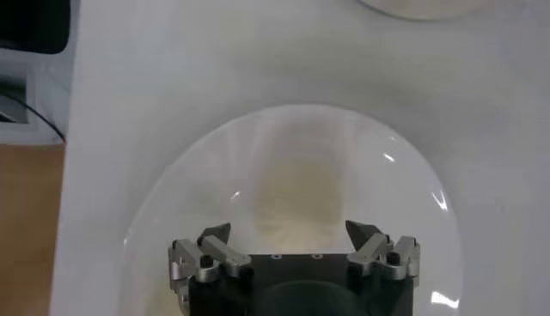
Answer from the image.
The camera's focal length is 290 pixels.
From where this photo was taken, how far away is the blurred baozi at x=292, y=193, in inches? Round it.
10 inches
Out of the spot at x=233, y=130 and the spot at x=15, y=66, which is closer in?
the spot at x=233, y=130
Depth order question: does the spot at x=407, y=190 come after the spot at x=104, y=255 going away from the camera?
yep
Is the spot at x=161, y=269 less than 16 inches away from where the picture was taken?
yep
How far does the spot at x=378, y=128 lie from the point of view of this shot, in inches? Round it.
10 inches
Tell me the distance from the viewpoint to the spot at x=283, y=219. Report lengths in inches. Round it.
10 inches
